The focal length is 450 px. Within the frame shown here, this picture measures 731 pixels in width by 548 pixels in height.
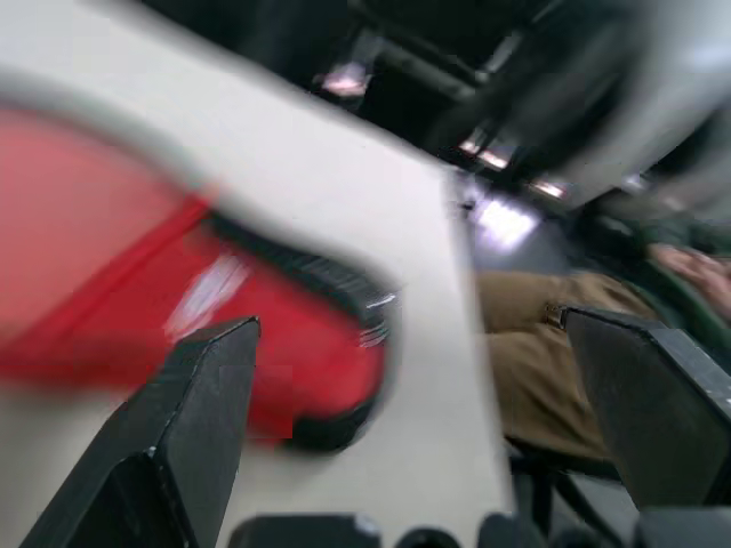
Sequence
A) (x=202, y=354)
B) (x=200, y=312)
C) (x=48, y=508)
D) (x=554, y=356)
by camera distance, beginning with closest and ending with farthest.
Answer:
(x=48, y=508)
(x=202, y=354)
(x=200, y=312)
(x=554, y=356)

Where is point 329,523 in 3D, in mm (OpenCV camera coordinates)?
(-5, 29, 53)

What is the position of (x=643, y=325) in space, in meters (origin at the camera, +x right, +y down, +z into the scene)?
(0.048, 0.008, 0.078)

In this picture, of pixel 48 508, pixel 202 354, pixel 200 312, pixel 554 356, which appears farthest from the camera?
pixel 554 356

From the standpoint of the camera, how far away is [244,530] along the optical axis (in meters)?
0.052

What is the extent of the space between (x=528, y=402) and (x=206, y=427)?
0.742 m

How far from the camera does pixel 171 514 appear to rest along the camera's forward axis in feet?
0.201

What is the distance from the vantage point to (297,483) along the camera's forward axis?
158 millimetres

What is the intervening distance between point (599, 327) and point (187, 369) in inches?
3.04

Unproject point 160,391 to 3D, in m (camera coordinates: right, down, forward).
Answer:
(-0.031, 0.017, 0.068)

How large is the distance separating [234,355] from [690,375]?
0.254 feet

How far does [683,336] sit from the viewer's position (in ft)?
0.244

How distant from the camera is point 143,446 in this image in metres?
0.058

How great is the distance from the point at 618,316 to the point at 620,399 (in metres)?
0.015

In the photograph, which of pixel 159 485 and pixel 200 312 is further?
pixel 200 312

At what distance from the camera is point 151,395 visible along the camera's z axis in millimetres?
67

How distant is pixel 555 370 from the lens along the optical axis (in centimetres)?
72.2

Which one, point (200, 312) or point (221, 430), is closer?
point (221, 430)

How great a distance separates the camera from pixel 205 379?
0.240 feet

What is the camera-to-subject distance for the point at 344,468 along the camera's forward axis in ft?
0.554

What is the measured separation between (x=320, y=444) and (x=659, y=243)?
39.02 inches

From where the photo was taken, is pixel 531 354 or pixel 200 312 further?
pixel 531 354
